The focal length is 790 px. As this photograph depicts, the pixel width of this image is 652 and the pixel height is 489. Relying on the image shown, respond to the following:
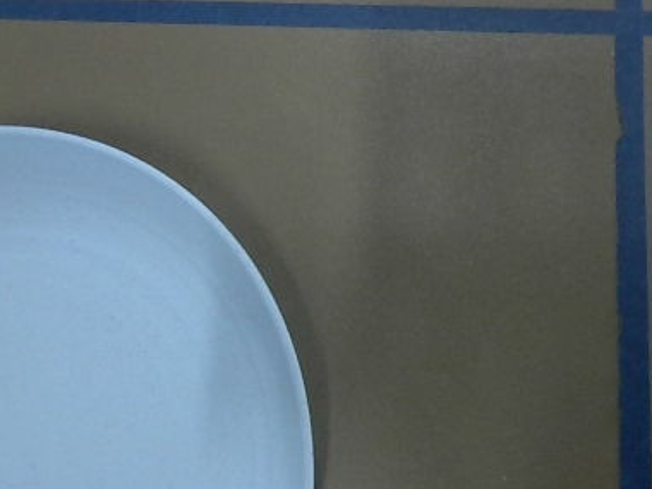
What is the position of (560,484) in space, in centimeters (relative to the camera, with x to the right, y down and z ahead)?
(7.3, 7.5, 25.0)

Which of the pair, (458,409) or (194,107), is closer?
(458,409)

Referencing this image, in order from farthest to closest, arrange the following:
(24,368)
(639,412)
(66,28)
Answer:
(66,28) → (24,368) → (639,412)

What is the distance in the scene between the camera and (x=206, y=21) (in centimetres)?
30.3

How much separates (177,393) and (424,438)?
8.2 cm

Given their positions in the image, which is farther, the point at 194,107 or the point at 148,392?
the point at 194,107

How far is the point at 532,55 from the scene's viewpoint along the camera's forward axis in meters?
0.282

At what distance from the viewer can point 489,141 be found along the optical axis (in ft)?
0.911

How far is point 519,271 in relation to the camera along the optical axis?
266 mm

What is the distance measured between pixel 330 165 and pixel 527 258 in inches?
3.01

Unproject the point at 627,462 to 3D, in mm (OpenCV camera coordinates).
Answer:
(94, 68, 249)

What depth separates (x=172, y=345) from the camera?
27.1cm

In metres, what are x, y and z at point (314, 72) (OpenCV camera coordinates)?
(-0.004, -0.064, 0.293)

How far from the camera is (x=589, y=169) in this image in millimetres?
271

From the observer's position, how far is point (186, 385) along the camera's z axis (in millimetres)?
268

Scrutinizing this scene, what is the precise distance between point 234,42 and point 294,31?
23 millimetres

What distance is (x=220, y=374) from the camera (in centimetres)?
26.5

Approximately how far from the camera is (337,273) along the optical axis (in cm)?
27.5

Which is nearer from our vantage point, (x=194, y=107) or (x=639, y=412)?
(x=639, y=412)

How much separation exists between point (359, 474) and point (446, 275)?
0.071 metres

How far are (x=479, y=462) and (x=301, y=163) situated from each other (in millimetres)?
118

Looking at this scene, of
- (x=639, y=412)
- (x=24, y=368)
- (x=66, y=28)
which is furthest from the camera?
(x=66, y=28)

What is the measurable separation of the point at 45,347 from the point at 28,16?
0.432 ft
